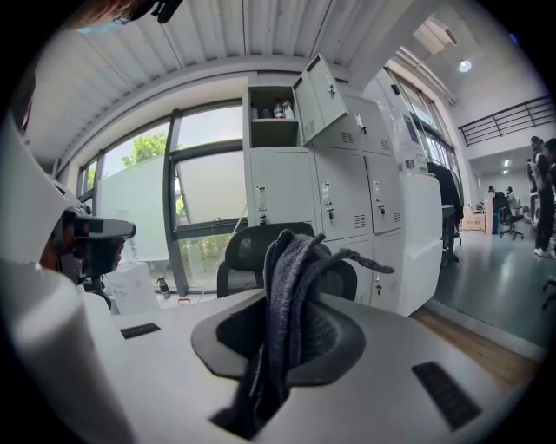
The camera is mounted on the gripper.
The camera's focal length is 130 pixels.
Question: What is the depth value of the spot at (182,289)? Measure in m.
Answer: roughly 1.196 m

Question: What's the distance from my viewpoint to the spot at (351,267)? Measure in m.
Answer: roughly 0.367 m

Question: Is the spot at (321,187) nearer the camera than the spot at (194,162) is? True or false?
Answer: true

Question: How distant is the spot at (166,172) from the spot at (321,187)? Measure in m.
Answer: roughly 1.576 m

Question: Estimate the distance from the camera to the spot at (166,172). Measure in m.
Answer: roughly 1.114 m

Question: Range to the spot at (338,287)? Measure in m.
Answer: roughly 0.372 m

